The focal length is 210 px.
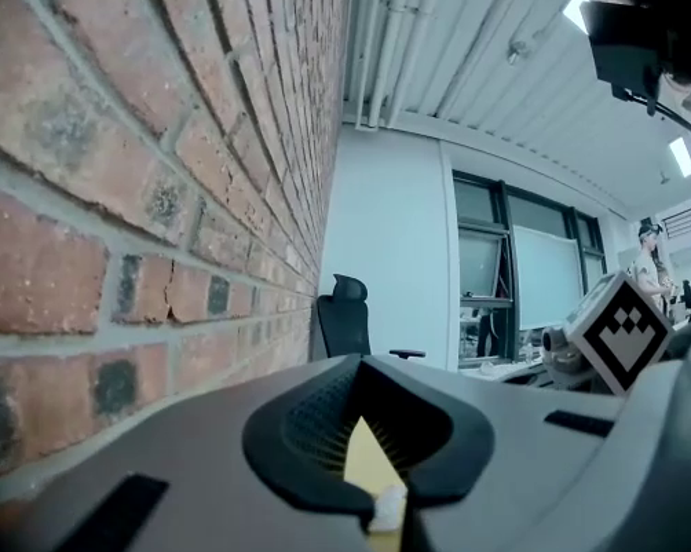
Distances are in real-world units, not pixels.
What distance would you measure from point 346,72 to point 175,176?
195.8 centimetres

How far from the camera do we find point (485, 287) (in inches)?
80.91

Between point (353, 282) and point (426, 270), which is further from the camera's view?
point (426, 270)

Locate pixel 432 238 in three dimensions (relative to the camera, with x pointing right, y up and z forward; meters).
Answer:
(0.731, 0.306, 1.630)

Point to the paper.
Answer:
[390,510]

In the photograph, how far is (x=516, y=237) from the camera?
204.6 cm

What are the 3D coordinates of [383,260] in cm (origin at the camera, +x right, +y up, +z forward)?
(29.0, 11.5, 157.2)

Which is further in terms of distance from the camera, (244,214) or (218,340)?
(244,214)

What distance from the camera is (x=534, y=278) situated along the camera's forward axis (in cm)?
199.3

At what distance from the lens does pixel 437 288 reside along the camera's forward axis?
1577 millimetres

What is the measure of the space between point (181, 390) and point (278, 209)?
32.1 centimetres

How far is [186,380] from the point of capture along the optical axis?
5.90 inches

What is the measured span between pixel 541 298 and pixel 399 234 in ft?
6.920

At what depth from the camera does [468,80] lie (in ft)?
3.894

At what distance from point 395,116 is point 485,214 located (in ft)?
5.293

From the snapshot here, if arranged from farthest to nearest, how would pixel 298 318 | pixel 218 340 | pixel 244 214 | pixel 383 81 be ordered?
pixel 383 81
pixel 298 318
pixel 244 214
pixel 218 340

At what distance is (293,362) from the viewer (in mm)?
694

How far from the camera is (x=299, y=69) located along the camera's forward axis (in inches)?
11.34
